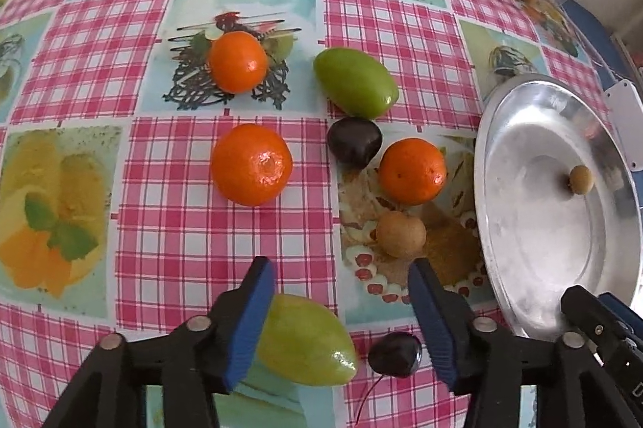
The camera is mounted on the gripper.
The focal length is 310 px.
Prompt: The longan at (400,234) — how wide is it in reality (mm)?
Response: 27 millimeters

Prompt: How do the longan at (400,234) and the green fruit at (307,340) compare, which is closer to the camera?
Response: the green fruit

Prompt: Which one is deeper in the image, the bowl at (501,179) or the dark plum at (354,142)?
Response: the bowl

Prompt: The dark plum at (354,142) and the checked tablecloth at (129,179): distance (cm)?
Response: 13.2 centimeters

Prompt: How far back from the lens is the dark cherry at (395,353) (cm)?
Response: 13.9 centimeters

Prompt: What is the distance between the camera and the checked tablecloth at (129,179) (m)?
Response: 0.153 meters

